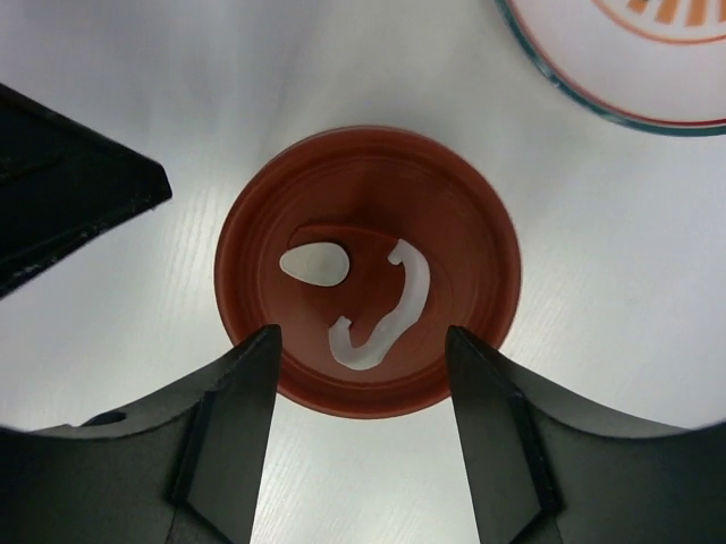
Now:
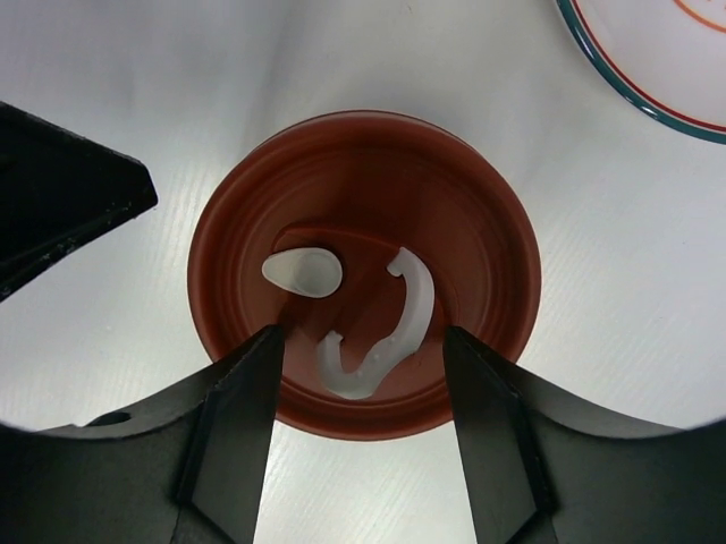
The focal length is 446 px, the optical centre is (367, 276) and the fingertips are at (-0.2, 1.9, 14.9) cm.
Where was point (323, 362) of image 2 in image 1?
[334, 341]
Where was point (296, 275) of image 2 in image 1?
[309, 267]
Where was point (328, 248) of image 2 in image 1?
[337, 242]
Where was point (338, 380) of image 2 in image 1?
[348, 353]
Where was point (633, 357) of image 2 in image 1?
[609, 340]
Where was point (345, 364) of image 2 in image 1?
[354, 340]
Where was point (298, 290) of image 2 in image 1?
[311, 280]
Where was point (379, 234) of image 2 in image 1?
[381, 228]
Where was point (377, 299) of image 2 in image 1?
[379, 284]
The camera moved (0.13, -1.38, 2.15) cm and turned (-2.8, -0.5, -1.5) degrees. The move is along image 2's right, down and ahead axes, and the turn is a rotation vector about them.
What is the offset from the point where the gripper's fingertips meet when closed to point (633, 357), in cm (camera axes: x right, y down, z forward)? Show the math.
Match in image 1: (609, 340)
Lens distortion: small
Corrected for the turn = (609, 340) rotated by (2.8, 0.5, 1.5) degrees = (611, 324)
Parallax in y = 324 − 357 = -33 px
Pixels from centre = 324 − 276 = 48 px
Depth = (focal length × move down − pixels from centre × move ahead) / parallax = (446 × (-1.38) − 48 × 2.15) / (-33) = (-615.48 − 103.2) / (-33) = -718.68 / (-33) = 21.8 cm
Right of the camera ≈ 13.2 cm
Down from the camera ≈ 4.0 cm
From the fingertips = (right, down, depth) − fingertips = (13.2, 4.0, 21.8) − (-0.2, 1.9, 14.9) = (13.4, 2.1, 6.9) cm
If I closed now, would that point be between the fingertips? no
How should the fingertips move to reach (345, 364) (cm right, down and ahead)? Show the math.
Match in image 1: (354, 340)
Lens distortion: small
Corrected for the turn = (354, 340) rotated by (2.8, 0.5, 1.5) degrees = (357, 318)
Parallax in y = 318 − 364 = -46 px
Pixels from centre = 318 − 276 = 42 px
Depth = (focal length × move down − pixels from centre × move ahead) / parallax = (446 × (-1.38) − 42 × 2.15) / (-46) = (-615.48 − 90.3) / (-46) = -705.78 / (-46) = 15.3 cm
Right of the camera = (x − centre x) × depth / focal length = (345 − 367) × 15.3 / 446 = -0.8 cm
Down from the camera = (y − centre y) × depth / focal length = (364 − 276) × 15.3 / 446 = 3.0 cm
From the fingertips = (right, down, depth) − fingertips = (-0.8, 3.0, 15.3) − (-0.2, 1.9, 14.9) = (-0.6, 1.1, 0.4) cm
If I closed now, would that point be between the fingertips? yes
